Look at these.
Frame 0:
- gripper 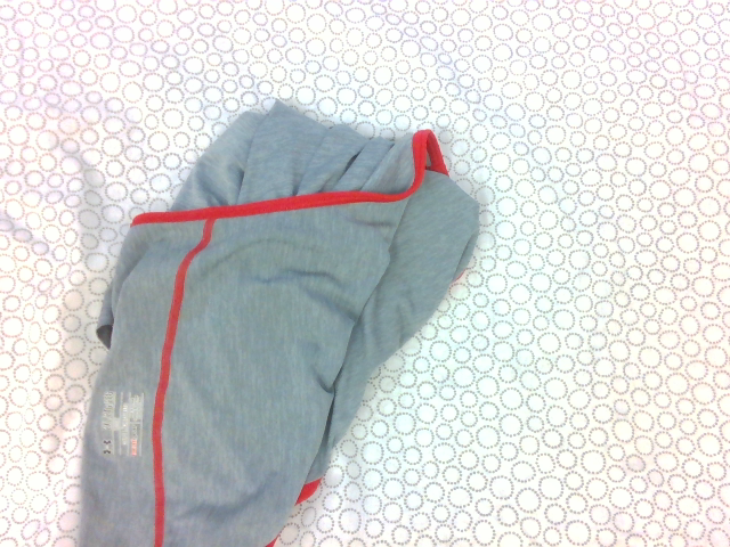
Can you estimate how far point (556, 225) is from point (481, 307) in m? My estimate is 0.056 meters.
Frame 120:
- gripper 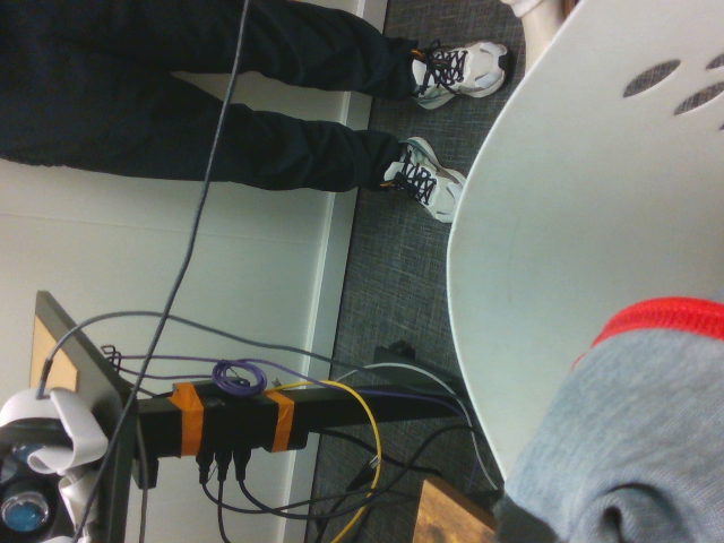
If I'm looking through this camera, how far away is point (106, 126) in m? That's 1.115 meters.
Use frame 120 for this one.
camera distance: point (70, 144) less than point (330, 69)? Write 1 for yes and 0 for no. 1
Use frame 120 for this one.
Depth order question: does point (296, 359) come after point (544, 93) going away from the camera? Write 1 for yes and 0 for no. 1
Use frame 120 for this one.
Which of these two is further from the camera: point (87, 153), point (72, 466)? Point (87, 153) is further.
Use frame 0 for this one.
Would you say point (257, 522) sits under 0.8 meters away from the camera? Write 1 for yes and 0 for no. 1
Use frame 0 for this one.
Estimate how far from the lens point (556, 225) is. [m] Around 0.348 meters.
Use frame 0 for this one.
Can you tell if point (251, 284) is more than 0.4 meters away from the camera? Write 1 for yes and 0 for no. 0
